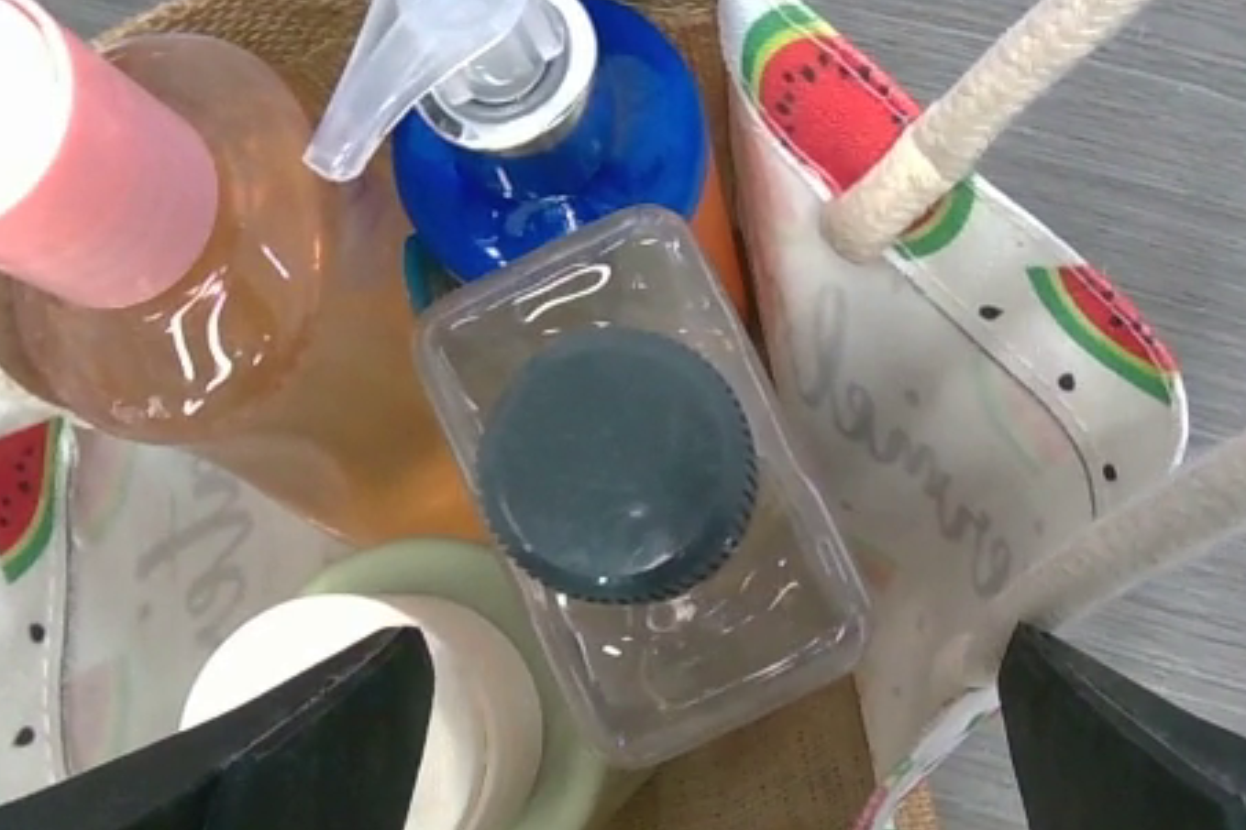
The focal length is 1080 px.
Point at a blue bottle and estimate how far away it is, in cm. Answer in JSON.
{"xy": [537, 105], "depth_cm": 15.8}
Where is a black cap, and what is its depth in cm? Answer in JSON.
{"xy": [617, 449], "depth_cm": 13.3}
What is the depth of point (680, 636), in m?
0.150
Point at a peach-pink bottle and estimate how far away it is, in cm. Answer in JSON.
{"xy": [152, 265], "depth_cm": 14.4}
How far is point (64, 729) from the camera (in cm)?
19.4
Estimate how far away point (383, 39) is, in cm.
14.1
